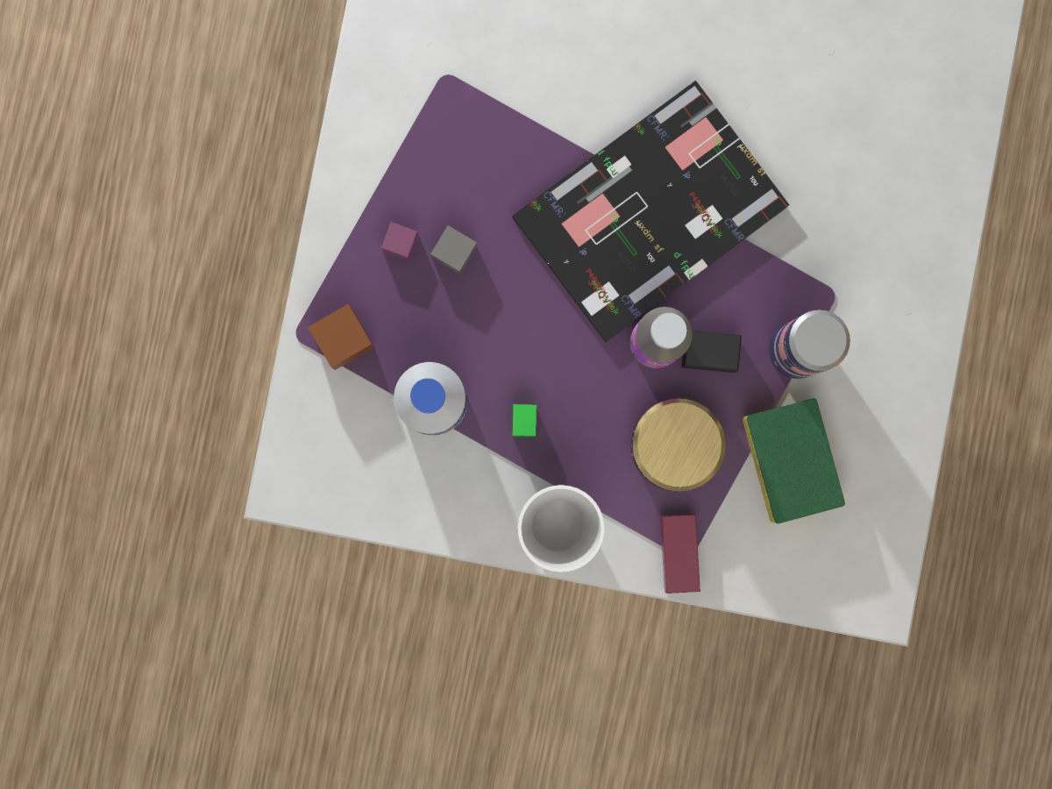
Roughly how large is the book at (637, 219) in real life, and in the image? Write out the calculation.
Physical size ≈ 21.3 cm
Endpoints: (558, 279), (741, 143)
Size in the image = sqrt((741 - 558)^2 + (279 - 143)^2) = 228 px
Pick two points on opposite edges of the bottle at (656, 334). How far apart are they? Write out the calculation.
Physical size ≈ 4.7 cm
Endpoints: (641, 319), (680, 357)
Size in the image = sqrt((680 - 641)^2 + (357 - 319)^2) = 54 px
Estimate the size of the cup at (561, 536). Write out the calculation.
Physical size ≈ 7.6 cm
Endpoints: (561, 486), (561, 571)
Size in the image = 571 - 486 = 85 px
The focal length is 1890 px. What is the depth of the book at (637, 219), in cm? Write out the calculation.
Distance from the camera = focal length * physical size / size in the image = 1890 * 21.3 / 228 = 176.6 cm
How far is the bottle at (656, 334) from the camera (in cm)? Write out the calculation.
Distance from the camera = focal length * physical size / size in the image = 1890 * 4.7 / 54 = 164.5 cm
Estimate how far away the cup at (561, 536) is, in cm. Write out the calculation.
Distance from the camera = focal length * physical size / size in the image = 1890 * 7.6 / 85 = 169.0 cm
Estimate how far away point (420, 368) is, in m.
1.663
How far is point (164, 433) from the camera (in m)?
2.418
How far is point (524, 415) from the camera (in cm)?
173.1
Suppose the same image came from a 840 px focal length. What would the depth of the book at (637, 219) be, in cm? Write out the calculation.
Distance from the camera = focal length * physical size / size in the image = 840 * 21.3 / 228 = 78.5 cm
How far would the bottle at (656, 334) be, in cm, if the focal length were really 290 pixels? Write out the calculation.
Distance from the camera = focal length * physical size / size in the image = 290 * 4.7 / 54 = 25.2 cm
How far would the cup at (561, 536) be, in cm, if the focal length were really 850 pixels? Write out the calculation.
Distance from the camera = focal length * physical size / size in the image = 850 * 7.6 / 85 = 76.0 cm
